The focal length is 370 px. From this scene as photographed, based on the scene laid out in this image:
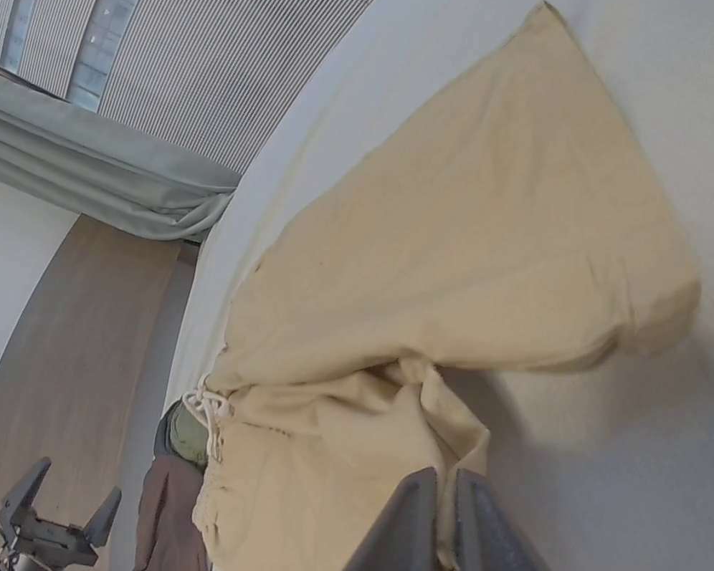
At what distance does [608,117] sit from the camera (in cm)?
12.7

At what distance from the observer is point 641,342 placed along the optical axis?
93 mm

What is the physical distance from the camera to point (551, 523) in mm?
101

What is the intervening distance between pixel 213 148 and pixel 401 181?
1.256 meters

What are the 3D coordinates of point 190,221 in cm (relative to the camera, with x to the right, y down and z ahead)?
(-57.5, -21.2, 124.9)

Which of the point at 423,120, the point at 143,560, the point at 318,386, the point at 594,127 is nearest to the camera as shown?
the point at 594,127

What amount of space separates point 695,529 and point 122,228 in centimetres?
147.1

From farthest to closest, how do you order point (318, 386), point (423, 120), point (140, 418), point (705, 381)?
1. point (140, 418)
2. point (423, 120)
3. point (318, 386)
4. point (705, 381)

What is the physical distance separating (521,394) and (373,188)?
17.6 cm

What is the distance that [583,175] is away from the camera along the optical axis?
125 millimetres

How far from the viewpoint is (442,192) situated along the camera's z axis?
190mm

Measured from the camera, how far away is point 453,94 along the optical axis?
8.94 inches

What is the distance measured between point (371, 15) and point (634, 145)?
2.655 ft

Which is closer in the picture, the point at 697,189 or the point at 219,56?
the point at 697,189

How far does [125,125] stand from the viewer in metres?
1.085

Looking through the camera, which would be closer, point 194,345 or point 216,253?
point 194,345

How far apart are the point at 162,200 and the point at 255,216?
2.282ft

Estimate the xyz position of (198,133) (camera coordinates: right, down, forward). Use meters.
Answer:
(-0.570, -0.519, 1.238)

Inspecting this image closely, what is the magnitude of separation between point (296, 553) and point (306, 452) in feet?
0.239

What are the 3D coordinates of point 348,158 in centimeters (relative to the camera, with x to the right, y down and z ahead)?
(-1.2, -13.5, 39.1)

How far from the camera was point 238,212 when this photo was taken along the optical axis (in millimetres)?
973

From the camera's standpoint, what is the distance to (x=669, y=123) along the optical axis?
10.4cm

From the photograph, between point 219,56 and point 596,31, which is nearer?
point 596,31
